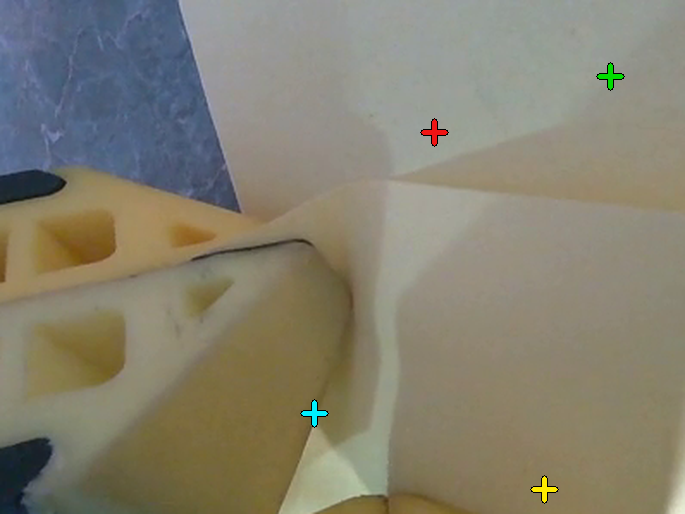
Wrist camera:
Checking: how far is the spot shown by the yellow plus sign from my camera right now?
~70mm
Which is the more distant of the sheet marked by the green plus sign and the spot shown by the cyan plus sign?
The spot shown by the cyan plus sign
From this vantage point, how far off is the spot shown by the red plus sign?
~70mm
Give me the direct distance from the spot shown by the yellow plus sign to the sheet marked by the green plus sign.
~43mm
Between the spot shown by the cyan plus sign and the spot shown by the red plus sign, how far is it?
~39mm
